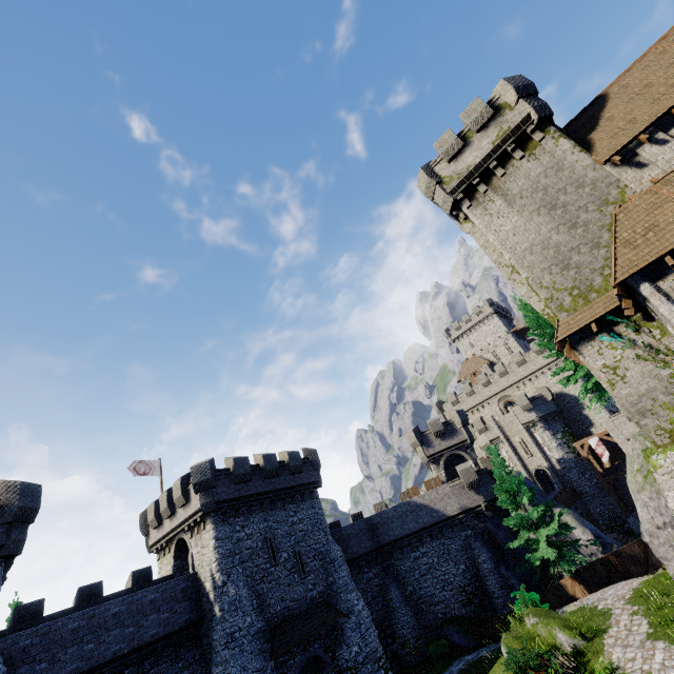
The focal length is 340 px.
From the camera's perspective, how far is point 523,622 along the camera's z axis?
17828mm

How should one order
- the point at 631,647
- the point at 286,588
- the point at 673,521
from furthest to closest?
the point at 286,588
the point at 673,521
the point at 631,647

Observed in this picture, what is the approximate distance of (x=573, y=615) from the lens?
1664cm

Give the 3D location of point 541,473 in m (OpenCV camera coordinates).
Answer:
(28.24, 18.81, 46.47)

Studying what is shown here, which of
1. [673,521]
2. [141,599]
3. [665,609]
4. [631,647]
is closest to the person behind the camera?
[631,647]

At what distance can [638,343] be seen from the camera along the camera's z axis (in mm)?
14570

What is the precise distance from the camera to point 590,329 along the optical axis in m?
15.8

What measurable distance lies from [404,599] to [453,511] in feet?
27.4

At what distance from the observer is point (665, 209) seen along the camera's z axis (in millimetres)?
12828

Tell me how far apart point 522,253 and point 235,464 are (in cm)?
2339

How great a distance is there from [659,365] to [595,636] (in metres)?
11.7

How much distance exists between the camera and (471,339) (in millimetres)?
68438

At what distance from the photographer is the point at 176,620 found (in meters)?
20.4

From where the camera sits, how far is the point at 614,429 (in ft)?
121

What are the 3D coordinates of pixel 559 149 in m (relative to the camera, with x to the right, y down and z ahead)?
(11.87, -10.01, 17.95)

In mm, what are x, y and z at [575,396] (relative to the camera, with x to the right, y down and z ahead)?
(31962, 7973, 45156)

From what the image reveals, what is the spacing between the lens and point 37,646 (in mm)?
16484

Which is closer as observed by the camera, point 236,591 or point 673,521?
point 673,521

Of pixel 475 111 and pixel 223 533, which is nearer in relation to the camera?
pixel 475 111

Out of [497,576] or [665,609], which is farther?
[497,576]

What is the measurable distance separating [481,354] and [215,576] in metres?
59.3

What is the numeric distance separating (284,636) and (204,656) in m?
5.00

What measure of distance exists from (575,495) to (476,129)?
1611 inches
